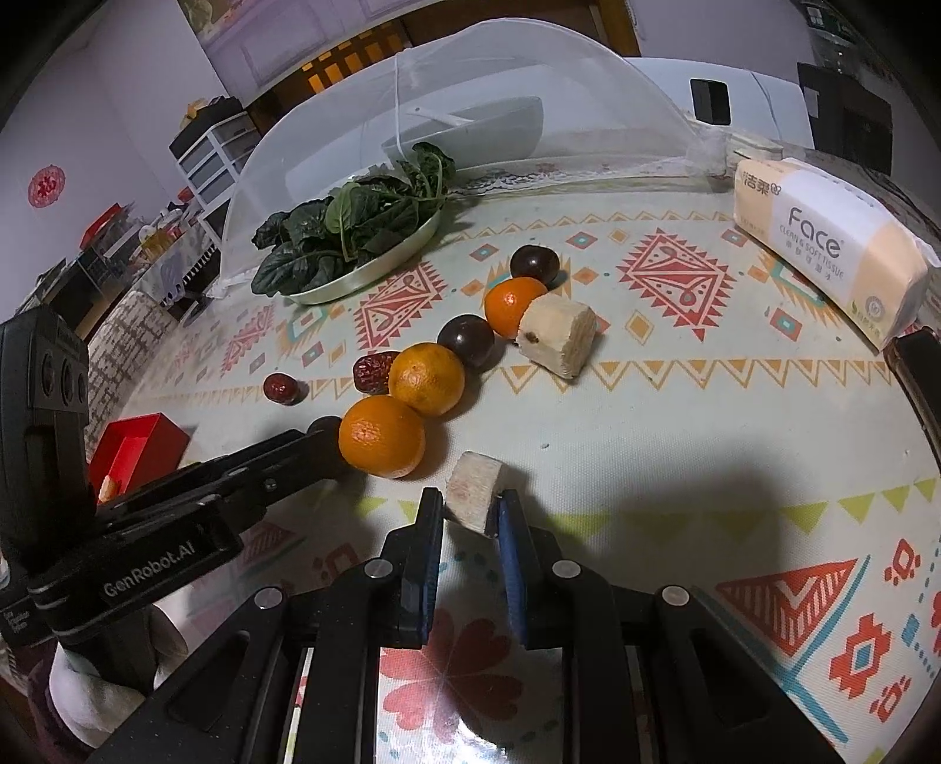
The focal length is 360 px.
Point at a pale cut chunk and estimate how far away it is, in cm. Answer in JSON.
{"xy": [473, 488], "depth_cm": 11.5}
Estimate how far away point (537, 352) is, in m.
0.145
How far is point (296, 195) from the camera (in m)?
0.420
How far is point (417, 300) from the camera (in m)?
0.233
